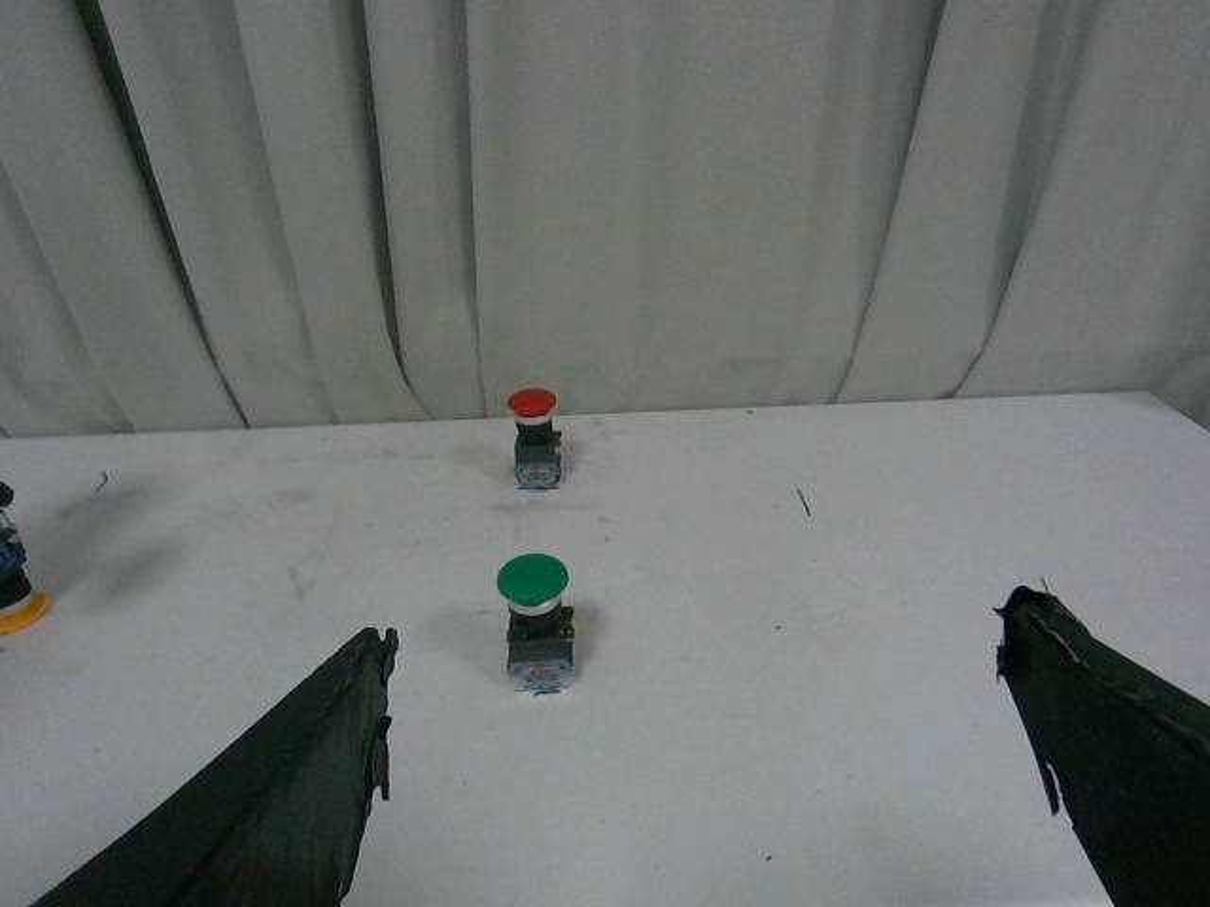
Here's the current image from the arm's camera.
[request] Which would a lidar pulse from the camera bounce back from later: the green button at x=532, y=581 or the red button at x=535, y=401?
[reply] the red button
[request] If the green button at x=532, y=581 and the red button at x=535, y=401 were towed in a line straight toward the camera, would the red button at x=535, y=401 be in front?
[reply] no
